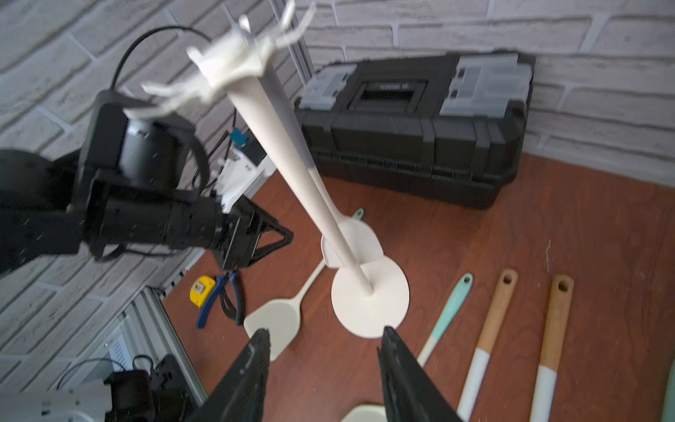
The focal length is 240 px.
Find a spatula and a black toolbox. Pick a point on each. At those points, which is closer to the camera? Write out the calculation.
Spatula: pixel (277, 315), depth ≈ 44.9 cm
Black toolbox: pixel (416, 125), depth ≈ 35.7 cm
Depths: 35.7 < 44.9
Closer: black toolbox
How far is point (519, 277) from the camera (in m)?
0.369
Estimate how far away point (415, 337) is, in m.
0.372
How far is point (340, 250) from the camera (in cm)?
28.9
